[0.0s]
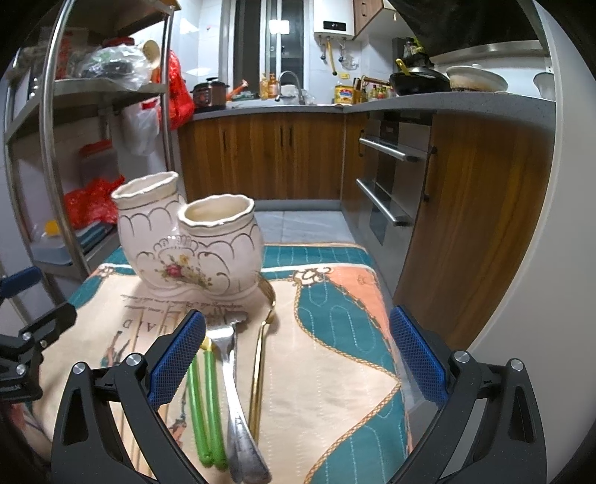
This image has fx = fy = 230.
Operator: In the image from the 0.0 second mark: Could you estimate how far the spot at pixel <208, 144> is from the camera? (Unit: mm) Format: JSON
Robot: {"answer_mm": 1439}
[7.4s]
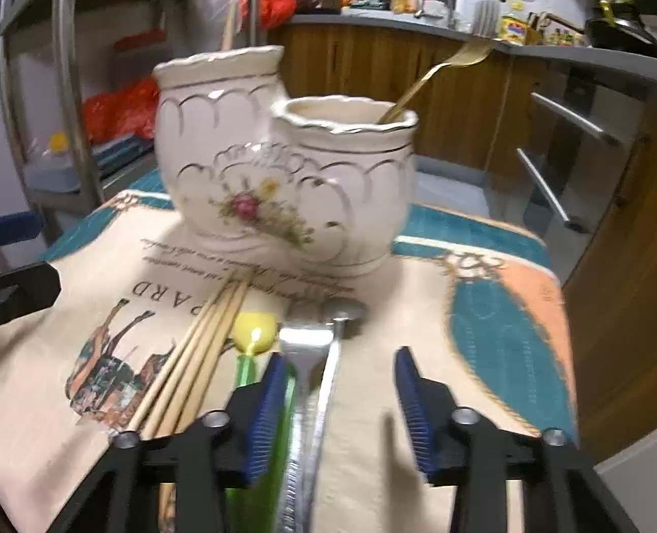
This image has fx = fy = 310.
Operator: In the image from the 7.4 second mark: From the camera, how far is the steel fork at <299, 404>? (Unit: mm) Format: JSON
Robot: {"answer_mm": 131}
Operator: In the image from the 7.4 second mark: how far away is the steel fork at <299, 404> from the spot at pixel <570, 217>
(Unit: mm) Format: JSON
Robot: {"answer_mm": 692}
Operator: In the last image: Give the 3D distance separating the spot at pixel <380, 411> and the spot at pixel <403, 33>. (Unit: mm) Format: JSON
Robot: {"answer_mm": 1542}
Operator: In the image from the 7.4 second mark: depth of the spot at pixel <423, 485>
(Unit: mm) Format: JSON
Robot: {"answer_mm": 103}
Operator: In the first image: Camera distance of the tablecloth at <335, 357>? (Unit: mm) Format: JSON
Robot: {"answer_mm": 182}
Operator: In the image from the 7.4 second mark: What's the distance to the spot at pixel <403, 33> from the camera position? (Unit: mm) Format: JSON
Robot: {"answer_mm": 1117}
